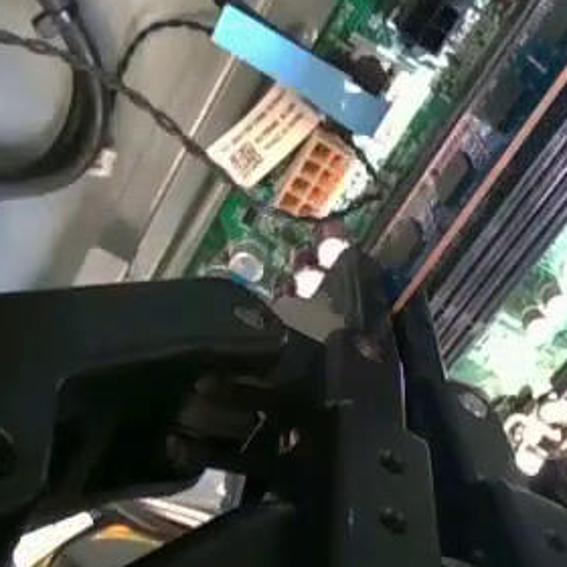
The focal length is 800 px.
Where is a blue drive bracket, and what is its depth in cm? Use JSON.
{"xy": [244, 35], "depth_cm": 14.8}
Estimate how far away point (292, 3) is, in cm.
16.9
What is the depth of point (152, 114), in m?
0.184
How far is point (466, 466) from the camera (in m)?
0.107
